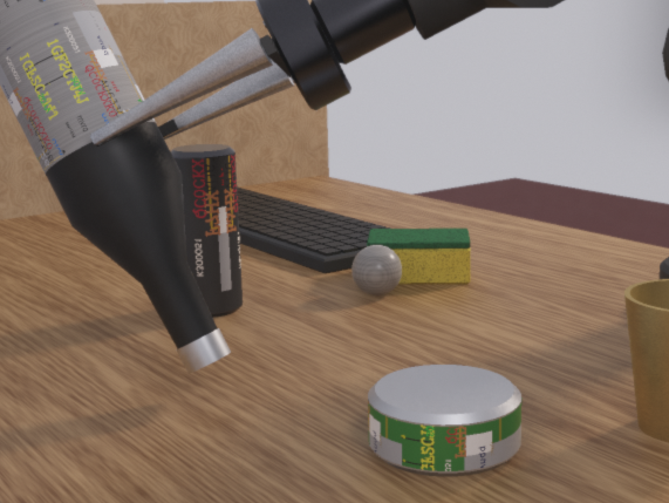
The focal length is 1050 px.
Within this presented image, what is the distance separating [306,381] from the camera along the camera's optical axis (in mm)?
699

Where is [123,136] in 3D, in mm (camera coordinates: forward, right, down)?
(636, -127, -69)

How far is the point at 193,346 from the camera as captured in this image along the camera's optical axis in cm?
65.4

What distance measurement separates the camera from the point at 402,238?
36.74 inches

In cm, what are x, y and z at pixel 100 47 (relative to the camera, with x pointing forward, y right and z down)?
(64.5, -14.3, -12.4)

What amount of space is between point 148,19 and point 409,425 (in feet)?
2.975

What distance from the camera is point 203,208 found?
32.38 inches

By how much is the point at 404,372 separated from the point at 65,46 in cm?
28.0

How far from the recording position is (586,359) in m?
0.725

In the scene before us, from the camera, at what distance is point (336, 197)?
1345 mm

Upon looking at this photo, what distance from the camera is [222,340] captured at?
663 millimetres

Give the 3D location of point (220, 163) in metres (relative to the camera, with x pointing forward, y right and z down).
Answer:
(0.820, -0.088, -0.068)

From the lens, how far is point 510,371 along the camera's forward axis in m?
0.707

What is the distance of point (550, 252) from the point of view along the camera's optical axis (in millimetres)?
1027

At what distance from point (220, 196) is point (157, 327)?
0.374ft
